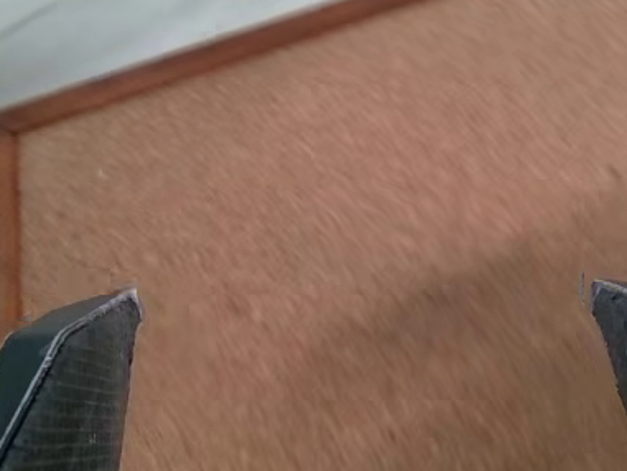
When you look at this picture and think about how far things are from the camera, which would you say is nearer, point (527, 53) or point (417, 377)? Answer in a sentence. -> It looks like point (417, 377) is nearer.
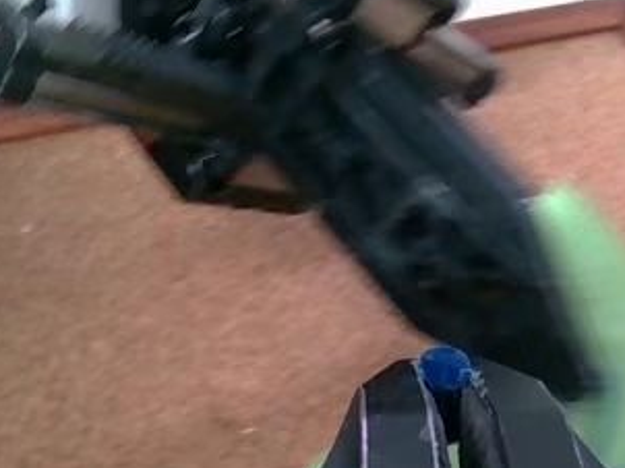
When you look at this picture and think about how far things are from the camera, which would you say is nearer, point (582, 145) or point (253, 338)? Answer in a sentence. -> It looks like point (253, 338) is nearer.
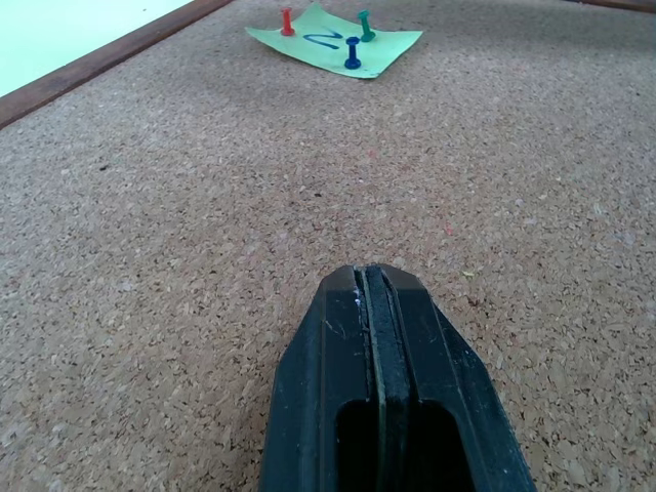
When you look at this picture and think about how far things are from the camera, which would you say is nearer, point (42, 252) or point (612, 131)? Answer in a sentence. -> It looks like point (42, 252) is nearer.
